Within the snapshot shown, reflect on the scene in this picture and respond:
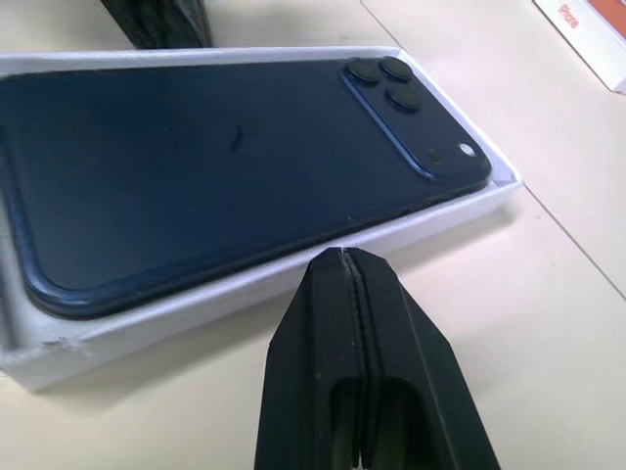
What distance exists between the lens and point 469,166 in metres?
0.162

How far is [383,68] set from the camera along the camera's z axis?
17.6 centimetres

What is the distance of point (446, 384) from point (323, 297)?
2.5 centimetres

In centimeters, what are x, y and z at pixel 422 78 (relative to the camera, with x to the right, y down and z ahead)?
(5.9, -8.1, 19.9)

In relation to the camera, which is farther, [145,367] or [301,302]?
[145,367]

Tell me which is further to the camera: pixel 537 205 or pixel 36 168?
pixel 537 205

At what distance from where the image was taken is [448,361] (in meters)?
0.063

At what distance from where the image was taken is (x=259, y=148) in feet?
0.407

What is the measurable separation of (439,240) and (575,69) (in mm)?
271

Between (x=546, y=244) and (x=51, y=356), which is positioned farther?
(x=546, y=244)

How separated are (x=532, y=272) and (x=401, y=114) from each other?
0.307ft

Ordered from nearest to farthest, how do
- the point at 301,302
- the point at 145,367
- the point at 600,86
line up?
1. the point at 301,302
2. the point at 145,367
3. the point at 600,86

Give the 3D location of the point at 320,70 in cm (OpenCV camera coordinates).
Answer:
(0.6, -7.3, 17.2)

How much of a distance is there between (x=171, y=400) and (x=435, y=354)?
7.5 cm

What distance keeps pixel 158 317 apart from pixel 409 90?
0.139m

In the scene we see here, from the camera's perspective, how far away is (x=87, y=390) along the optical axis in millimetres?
100

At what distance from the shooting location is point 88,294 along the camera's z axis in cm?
8.8

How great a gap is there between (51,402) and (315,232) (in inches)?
3.22

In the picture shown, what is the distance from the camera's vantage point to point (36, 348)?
86 millimetres

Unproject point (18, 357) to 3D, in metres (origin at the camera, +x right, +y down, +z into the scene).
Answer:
(-0.065, 0.028, 0.086)

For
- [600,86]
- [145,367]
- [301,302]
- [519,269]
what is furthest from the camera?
[600,86]

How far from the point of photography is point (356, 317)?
0.221 ft

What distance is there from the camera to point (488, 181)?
0.172 meters
